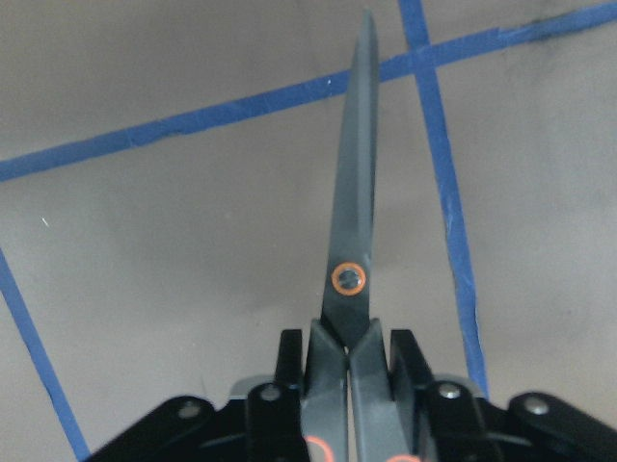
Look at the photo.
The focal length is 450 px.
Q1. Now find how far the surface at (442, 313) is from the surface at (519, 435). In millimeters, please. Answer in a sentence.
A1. The direct distance between the surface at (519, 435) and the surface at (442, 313) works out to 133 mm.

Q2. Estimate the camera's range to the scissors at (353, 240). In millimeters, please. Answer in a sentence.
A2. The camera is separated from the scissors at (353, 240) by 146 mm.

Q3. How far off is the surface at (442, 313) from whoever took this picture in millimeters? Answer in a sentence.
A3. The range from the camera to the surface at (442, 313) is 236 mm.

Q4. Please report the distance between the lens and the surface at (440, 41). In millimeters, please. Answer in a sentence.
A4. From the viewpoint of this photo, the surface at (440, 41) is 203 mm away.

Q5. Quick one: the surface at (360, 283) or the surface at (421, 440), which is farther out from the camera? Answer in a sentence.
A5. Of the surface at (421, 440) and the surface at (360, 283), the one sitting further away is the surface at (360, 283).

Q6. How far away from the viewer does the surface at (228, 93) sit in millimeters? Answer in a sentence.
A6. The surface at (228, 93) sits 213 mm from the camera.

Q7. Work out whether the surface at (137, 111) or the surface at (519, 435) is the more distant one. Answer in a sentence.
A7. In this photo, of the surface at (137, 111) and the surface at (519, 435), the more distant one is the surface at (137, 111).

